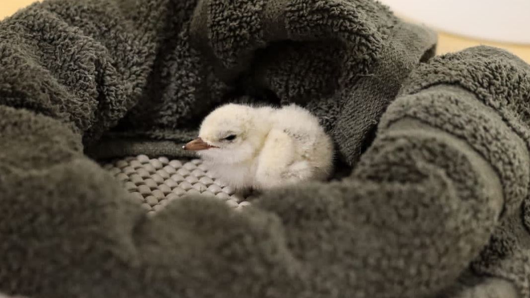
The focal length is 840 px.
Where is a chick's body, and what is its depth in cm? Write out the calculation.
Location: (265, 146)
Edge pixels: (189, 143), (332, 151)
Apparent size = √((332 − 189)² + (151 − 143)²) = 143 px
Actual size ≈ 7.0 cm
Distance from the camera = focal length × actual size ÷ apparent size = 840 × 7.0 ÷ 143 = 41.1 cm
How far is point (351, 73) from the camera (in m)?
0.405
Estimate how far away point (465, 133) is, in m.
0.328
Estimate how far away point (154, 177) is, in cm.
41.9
